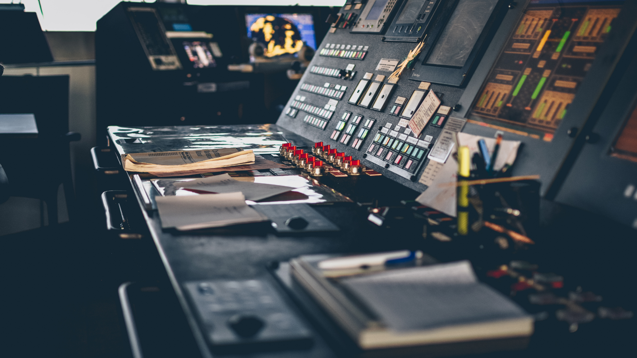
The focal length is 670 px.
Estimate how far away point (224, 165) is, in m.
1.459
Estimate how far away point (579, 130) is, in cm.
101.4
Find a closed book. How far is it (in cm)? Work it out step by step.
Position in the image: (414, 305)
Opposite edges: (294, 276), (532, 320)
Apparent span = sqrt((532 - 294)^2 + (320 - 276)^2) = 242 px
True span ≈ 27.3 cm
Depth = focal length * true span / apparent span = 670 * 27.3 / 242 = 75.6 cm
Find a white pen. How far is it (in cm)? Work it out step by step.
Position in the image: (366, 260)
Opposite edges: (318, 265), (422, 252)
Apparent span = sqrt((422 - 318)^2 + (265 - 252)^2) = 105 px
True span ≈ 13.2 cm
Depth = focal length * true span / apparent span = 670 * 13.2 / 105 = 84.2 cm
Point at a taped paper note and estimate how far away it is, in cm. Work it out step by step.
Position in the image: (424, 113)
Opposite edges: (413, 134), (435, 93)
Apparent span = sqrt((435 - 413)^2 + (134 - 93)^2) = 47 px
True span ≈ 9.4 cm
Depth = focal length * true span / apparent span = 670 * 9.4 / 47 = 134.0 cm
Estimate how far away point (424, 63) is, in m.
1.447
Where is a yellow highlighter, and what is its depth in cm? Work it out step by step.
Position in the image: (463, 190)
Opposite edges: (463, 146), (463, 235)
Apparent span = 235 - 146 = 89 px
True span ≈ 13.0 cm
Depth = focal length * true span / apparent span = 670 * 13.0 / 89 = 97.9 cm
